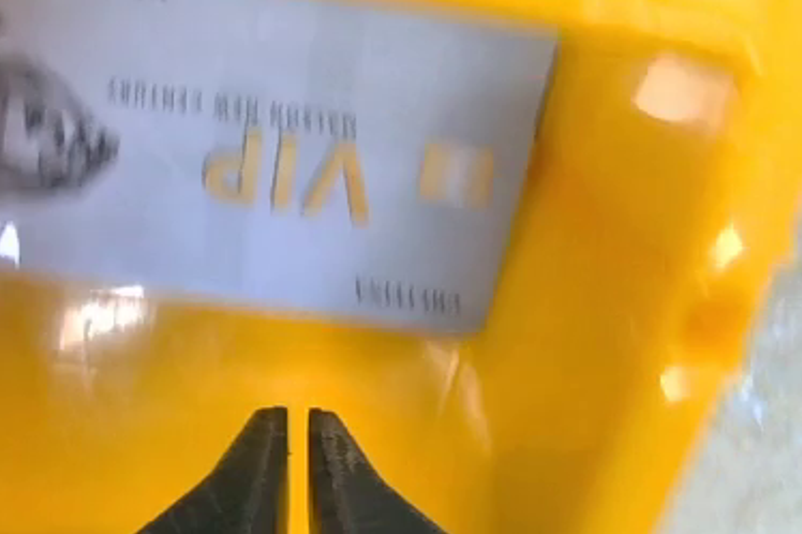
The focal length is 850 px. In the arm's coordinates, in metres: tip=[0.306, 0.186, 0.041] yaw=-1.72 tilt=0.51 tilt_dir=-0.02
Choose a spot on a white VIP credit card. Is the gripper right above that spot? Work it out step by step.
White VIP credit card: pixel (198, 134)
Spot straight below the gripper: (307, 370)
Gap right in the image ≈ -0.015 m
Gap up in the image ≈ 0.052 m
Image right, in the arm's axes = (cos(yaw), sin(yaw)) = (cos(-1.72), sin(-1.72)) = (-0.149, -0.989)
Image up, in the arm's axes = (-sin(yaw), cos(yaw)) = (0.989, -0.149)
Move = gap right × image right + gap up × image up = -0.015 × (-0.149, -0.989) + 0.052 × (0.989, -0.149) = (0.054, 0.007) m
Target = tip + move = (0.306, 0.186) + (0.054, 0.007) = (0.360, 0.193) m
Distance to move = √(0.054² + 0.007²) = 0.054 m
Lined up (within 0.02 m)? 0.054 ≥ 0.02, so no
